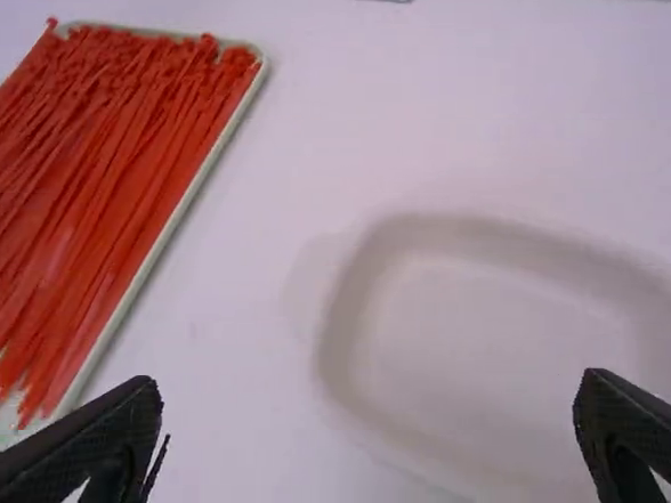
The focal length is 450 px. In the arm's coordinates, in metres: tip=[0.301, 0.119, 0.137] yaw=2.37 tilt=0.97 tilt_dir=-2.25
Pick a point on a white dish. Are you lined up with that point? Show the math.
White dish: at (447, 363)
Spot straight below the gripper: (412, 448)
Gap right in the image ≈ 0.021 m
Gap up in the image ≈ 0.047 m
Image right, in the arm's axes = (cos(yaw), sin(yaw)) = (cos(2.37), sin(2.37)) = (-0.717, 0.697)
Image up, in the arm's axes = (-sin(yaw), cos(yaw)) = (-0.697, -0.717)
Move = gap right * image right + gap up * image up = 0.021 * (-0.717, 0.697) + 0.047 * (-0.697, -0.717) = (-0.048, -0.019) m
New position = tip + move = (0.301, 0.119) + (-0.048, -0.019) = (0.253, 0.100) m
Distance to move = sqrt((-0.048)^2 + (-0.019)^2) = 0.052 m
Lined up (within 0.02 m)? 0.052 >= 0.02, so no
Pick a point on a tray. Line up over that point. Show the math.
Tray: at (110, 332)
Spot straight below the gripper: (412, 448)
Gap right in the image ≈ -0.197 m
Gap up in the image ≈ 0.073 m
Image right, in the arm's axes = (cos(yaw), sin(yaw)) = (cos(2.37), sin(2.37)) = (-0.717, 0.697)
Image up, in the arm's axes = (-sin(yaw), cos(yaw)) = (-0.697, -0.717)
Move = gap right * image right + gap up * image up = -0.197 * (-0.717, 0.697) + 0.073 * (-0.697, -0.717) = (0.090, -0.190) m
New position = tip + move = (0.301, 0.119) + (0.090, -0.190) = (0.391, -0.071) m
Distance to move = sqrt(0.090^2 + (-0.190)^2) = 0.210 m
Already lined up (within 0.02 m)? 0.210 >= 0.02, so no
